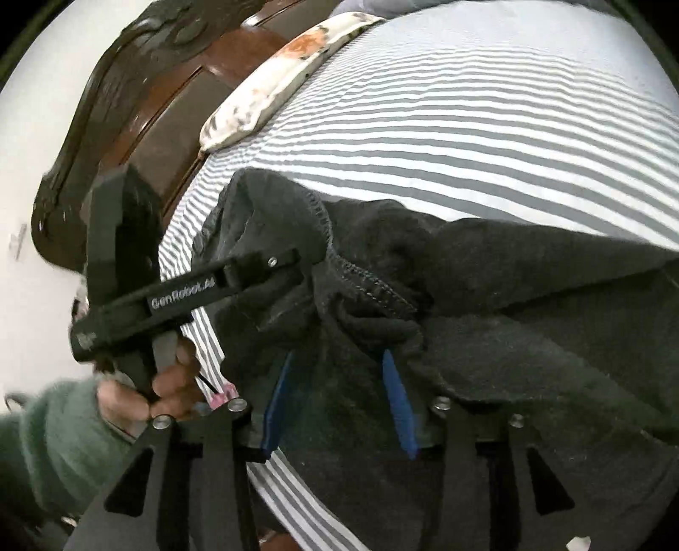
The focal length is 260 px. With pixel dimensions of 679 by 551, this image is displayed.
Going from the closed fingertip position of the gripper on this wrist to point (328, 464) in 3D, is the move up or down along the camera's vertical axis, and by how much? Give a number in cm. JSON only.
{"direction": "down", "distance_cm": 6.4}

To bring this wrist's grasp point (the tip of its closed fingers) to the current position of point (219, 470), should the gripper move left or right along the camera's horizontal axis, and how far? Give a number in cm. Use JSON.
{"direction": "left", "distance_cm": 3.0}

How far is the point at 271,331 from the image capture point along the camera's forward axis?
0.183m

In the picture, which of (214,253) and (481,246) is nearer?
(481,246)

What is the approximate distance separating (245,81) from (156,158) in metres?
0.462

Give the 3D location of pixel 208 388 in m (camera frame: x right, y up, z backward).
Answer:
(-0.133, -0.104, -0.232)

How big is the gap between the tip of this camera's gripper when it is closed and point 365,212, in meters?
0.089

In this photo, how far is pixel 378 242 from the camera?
136 millimetres

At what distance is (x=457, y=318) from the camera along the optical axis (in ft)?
0.356

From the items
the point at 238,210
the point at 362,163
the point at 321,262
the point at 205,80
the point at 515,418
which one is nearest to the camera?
the point at 515,418

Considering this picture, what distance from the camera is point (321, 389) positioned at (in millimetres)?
141

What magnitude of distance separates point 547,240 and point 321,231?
0.143m

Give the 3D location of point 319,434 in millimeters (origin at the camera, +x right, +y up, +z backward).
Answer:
(-10, -84, -134)

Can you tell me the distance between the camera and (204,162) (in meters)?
0.768

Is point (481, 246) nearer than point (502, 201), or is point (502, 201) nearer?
point (481, 246)

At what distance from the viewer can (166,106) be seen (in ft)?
2.115

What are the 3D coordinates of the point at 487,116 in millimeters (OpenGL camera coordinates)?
(118, 136, -149)

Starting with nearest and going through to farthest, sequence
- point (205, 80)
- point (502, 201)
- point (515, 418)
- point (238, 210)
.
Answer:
point (515, 418) → point (502, 201) → point (238, 210) → point (205, 80)

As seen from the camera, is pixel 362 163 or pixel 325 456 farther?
pixel 362 163

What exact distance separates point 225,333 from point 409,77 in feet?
1.157

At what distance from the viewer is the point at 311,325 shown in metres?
0.165

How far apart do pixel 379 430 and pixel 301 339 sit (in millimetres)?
77

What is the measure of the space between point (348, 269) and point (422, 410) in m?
0.084

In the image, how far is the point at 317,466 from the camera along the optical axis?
127mm

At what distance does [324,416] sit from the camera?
134 millimetres

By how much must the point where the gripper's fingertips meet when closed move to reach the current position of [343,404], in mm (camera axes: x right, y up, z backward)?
(2, -26, -1)

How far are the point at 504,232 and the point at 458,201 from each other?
0.057 m
